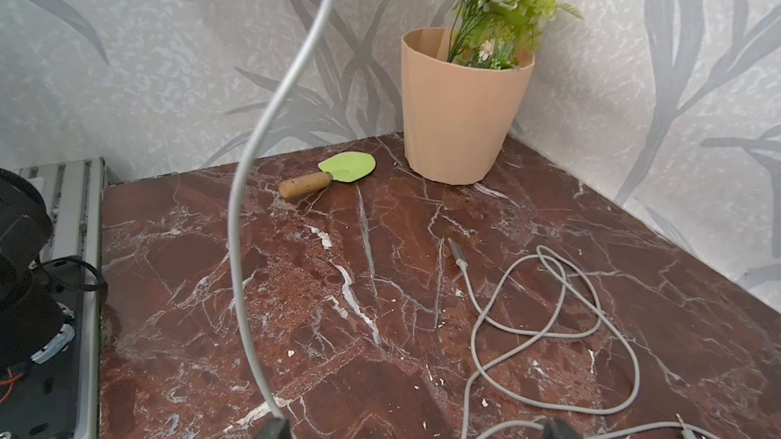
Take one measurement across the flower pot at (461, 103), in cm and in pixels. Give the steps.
Actual span ≈ 16.8 cm
Edge pixels: (403, 93), (510, 125)
Span in the image = √((510 − 403)² + (125 − 93)²) = 112 px
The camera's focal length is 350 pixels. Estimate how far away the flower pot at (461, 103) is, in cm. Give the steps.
Distance = focal length × actual span / span in the image = 350 × 16.8 / 112 = 52.5 cm
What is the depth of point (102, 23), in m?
0.461
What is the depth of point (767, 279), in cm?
48.7
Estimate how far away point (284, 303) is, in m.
0.385
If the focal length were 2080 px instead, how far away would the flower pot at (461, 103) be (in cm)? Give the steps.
Distance = focal length × actual span / span in the image = 2080 × 16.8 / 112 = 312.0 cm
